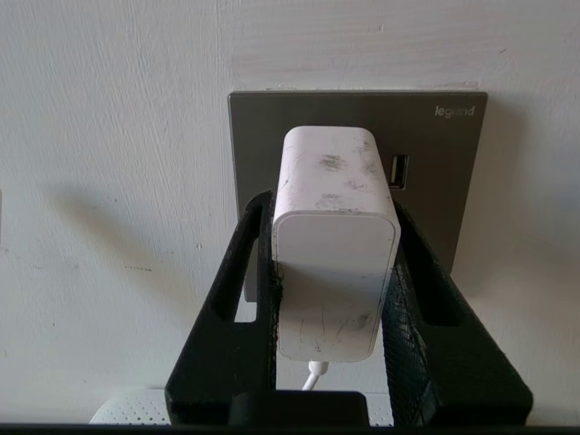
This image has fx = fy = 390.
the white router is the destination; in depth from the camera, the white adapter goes farther
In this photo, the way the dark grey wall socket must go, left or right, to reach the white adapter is left.
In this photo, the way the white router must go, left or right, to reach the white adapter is right.
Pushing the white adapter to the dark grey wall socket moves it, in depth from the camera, farther
